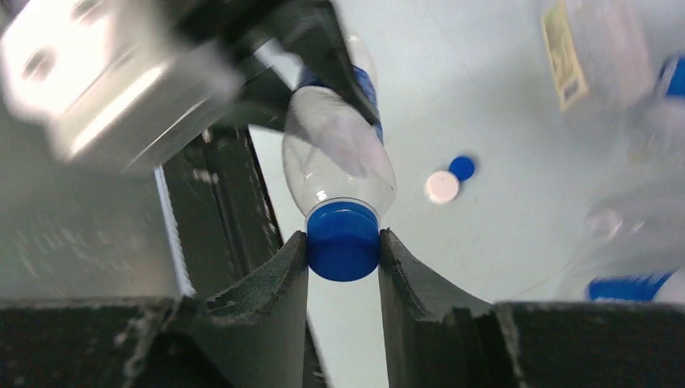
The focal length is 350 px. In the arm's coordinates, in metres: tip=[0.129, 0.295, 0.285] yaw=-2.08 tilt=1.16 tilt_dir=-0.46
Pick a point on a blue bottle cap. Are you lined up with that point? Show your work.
Blue bottle cap: at (344, 241)
Where the gripper would land if it went straight down: (343, 236)
Error right in the image ≈ 0.002 m
Error up in the image ≈ -0.004 m
Image right, in the arm's axes = (cos(yaw), sin(yaw)) = (cos(-2.08), sin(-2.08)) = (-0.487, -0.873)
Image up, in the arm's axes = (-sin(yaw), cos(yaw)) = (0.873, -0.487)
Move = error right × image right + error up × image up = 0.002 × (-0.487, -0.873) + (-0.004) × (0.873, -0.487) = (-0.004, 0.000) m
Goal = tip + move = (0.129, 0.295) + (-0.004, 0.000) = (0.125, 0.295) m
Distance to move = √((-0.004)² + 0.000²) = 0.004 m
Lined up (within 0.02 m)? 0.004 < 0.02, so yes
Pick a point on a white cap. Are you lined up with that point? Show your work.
White cap: at (443, 186)
Where the gripper would land if it went straight down: (343, 236)
Error right in the image ≈ 0.091 m
Error up in the image ≈ 0.101 m
Image right, in the arm's axes = (cos(yaw), sin(yaw)) = (cos(-2.08), sin(-2.08)) = (-0.487, -0.873)
Image up, in the arm's axes = (-sin(yaw), cos(yaw)) = (0.873, -0.487)
Move = error right × image right + error up × image up = 0.091 × (-0.487, -0.873) + 0.101 × (0.873, -0.487) = (0.044, -0.129) m
Goal = tip + move = (0.129, 0.295) + (0.044, -0.129) = (0.173, 0.166) m
Distance to move = √(0.044² + (-0.129)²) = 0.136 m
Lined up (within 0.02 m)? 0.136 ≥ 0.02, so no
